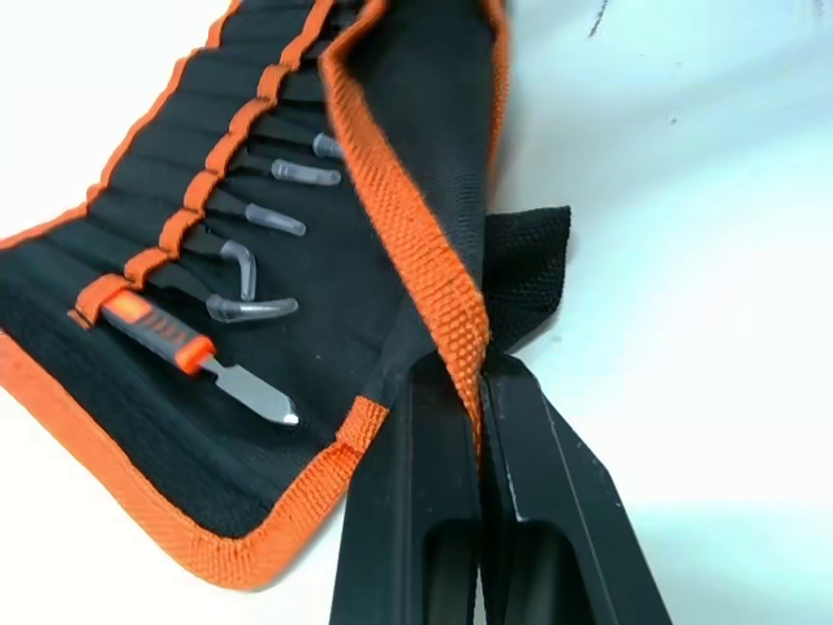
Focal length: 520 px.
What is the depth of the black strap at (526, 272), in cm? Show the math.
Actual size ≈ 2.7 cm
Edge pixels: (523, 336), (529, 211)
Size in pixels = √((529 - 523)² + (336 - 211)²) = 125 px
Depth = focal length × actual size / size in pixels = 520 × 2.7 / 125 = 11.2 cm
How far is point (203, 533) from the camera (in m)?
0.10
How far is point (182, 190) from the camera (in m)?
0.15
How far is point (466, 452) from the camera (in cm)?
6.3
